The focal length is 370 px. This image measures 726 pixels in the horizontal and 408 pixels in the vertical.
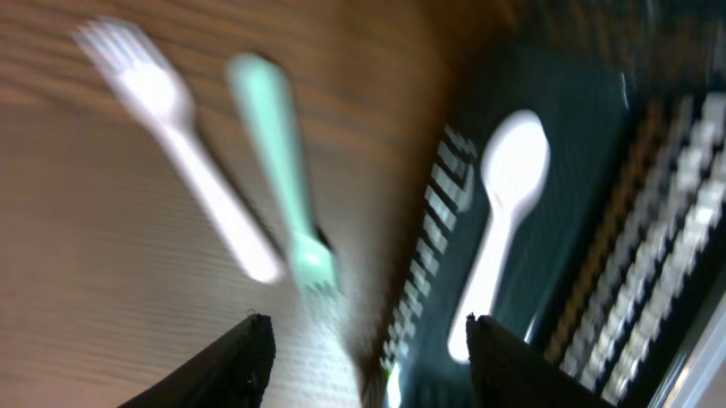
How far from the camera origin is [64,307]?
0.750 feet

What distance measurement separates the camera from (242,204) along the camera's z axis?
0.22m

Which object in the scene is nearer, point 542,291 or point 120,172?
point 120,172

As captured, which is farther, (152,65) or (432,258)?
(432,258)

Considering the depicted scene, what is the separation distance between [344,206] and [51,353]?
0.21 m

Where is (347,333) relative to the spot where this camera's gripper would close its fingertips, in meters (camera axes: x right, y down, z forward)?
(-0.011, 0.054, 0.154)

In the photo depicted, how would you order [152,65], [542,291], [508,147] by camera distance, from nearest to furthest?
[152,65], [508,147], [542,291]

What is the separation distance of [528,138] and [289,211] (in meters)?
0.15

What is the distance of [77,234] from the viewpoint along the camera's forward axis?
0.22 meters

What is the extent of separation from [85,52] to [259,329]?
0.19m

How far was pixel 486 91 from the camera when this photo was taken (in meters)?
0.21

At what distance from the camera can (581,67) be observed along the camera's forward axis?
0.21 meters

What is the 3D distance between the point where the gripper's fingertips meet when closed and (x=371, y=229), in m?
0.14

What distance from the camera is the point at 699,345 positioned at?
0.551ft

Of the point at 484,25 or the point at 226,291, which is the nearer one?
the point at 484,25

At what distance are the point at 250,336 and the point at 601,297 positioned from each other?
219mm

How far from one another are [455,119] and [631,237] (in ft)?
0.40

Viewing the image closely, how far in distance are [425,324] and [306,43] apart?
190 millimetres

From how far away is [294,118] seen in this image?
0.21m

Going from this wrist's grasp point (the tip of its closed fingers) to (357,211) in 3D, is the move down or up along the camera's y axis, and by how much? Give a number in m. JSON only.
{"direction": "up", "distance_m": 0.029}

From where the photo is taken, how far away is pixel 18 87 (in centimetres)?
19.3

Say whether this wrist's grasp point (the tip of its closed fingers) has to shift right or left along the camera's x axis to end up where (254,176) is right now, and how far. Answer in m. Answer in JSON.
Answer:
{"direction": "left", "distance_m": 0.063}

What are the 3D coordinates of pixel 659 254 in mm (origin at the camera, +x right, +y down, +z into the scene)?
(157, 27, 194)

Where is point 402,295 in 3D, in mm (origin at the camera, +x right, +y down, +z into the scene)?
(25, 60, 244)

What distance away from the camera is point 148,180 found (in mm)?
211

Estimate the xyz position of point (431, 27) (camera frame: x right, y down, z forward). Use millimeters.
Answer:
(37, -97, 201)

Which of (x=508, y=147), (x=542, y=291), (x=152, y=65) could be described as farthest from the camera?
(x=542, y=291)
